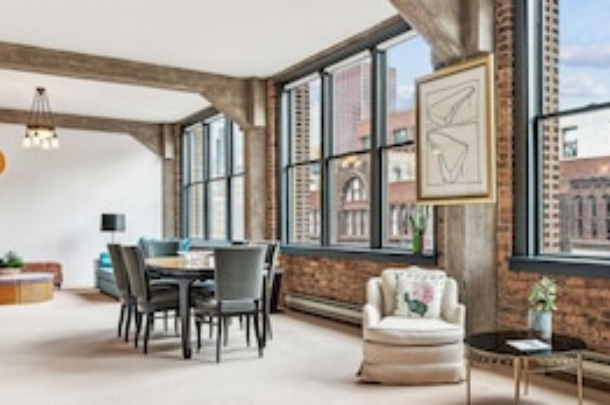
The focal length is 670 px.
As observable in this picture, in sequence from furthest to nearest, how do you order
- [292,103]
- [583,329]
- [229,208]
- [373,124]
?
1. [229,208]
2. [292,103]
3. [373,124]
4. [583,329]

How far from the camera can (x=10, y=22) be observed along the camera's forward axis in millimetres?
7766

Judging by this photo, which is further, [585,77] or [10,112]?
[10,112]

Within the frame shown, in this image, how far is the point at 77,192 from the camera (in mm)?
13302

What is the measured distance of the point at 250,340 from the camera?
21.5 ft

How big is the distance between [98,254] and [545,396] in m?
9.94

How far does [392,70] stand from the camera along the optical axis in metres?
7.48

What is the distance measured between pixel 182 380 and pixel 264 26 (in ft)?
13.2

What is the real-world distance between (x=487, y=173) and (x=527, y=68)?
900mm

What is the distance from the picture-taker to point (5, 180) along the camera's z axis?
12814 millimetres

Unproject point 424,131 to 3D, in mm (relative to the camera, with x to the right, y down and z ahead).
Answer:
(1111, -638, 5971)

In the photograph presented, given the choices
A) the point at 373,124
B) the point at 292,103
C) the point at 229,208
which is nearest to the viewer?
the point at 373,124

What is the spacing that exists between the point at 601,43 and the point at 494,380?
8.65ft

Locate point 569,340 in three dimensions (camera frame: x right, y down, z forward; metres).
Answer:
(1.63, 0.85, 3.86)

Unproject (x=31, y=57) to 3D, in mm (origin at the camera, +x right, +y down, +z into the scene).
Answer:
(-3182, -1725, 8764)

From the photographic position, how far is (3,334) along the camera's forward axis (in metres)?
7.57

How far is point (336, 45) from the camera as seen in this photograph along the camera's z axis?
8.04 metres

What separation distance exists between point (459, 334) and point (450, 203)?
134 cm

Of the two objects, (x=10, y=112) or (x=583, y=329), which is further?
(x=10, y=112)

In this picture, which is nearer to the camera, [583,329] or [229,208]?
[583,329]

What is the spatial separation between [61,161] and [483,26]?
9.73 m

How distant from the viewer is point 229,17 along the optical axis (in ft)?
23.7

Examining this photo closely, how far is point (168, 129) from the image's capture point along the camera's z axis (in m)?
14.0
